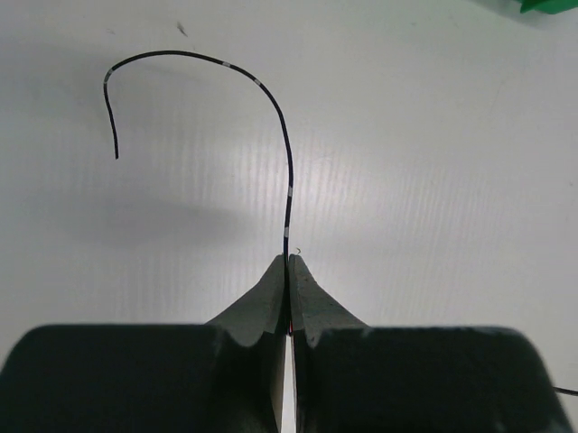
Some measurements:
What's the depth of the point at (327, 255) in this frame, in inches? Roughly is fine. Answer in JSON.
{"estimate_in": 9}
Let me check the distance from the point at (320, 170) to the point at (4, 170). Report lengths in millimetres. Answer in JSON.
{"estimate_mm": 162}
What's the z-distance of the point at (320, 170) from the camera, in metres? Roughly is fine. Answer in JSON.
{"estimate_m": 0.21}
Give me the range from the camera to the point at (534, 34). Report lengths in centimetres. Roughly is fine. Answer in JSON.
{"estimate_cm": 24}
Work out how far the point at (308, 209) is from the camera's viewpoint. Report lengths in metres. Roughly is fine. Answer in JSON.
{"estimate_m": 0.22}
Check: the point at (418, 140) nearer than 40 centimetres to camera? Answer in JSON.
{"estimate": true}
